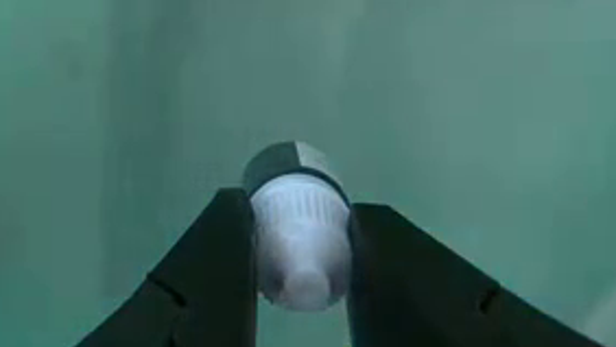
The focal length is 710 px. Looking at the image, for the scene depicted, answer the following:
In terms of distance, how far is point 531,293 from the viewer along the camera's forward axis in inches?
6.56

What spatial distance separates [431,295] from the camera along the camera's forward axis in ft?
0.250

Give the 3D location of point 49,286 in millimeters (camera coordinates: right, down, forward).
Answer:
(-62, 27, 168)

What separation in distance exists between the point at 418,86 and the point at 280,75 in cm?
3.0

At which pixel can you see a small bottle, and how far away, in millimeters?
(300, 228), 101 millimeters

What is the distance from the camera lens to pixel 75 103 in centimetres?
15.6

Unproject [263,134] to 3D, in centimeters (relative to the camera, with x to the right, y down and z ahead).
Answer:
(-1.0, -0.9, 15.8)

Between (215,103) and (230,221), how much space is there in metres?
0.067

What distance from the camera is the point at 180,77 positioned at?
0.154 m

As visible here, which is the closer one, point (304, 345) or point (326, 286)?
point (326, 286)

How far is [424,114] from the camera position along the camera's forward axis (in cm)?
15.6

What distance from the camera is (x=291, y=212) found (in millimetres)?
103

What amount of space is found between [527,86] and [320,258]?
78 millimetres

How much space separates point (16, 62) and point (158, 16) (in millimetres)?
35

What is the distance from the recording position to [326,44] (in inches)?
6.00

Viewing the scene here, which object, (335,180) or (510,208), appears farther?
(510,208)

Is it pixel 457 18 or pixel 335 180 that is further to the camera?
pixel 457 18

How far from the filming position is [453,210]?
162 millimetres
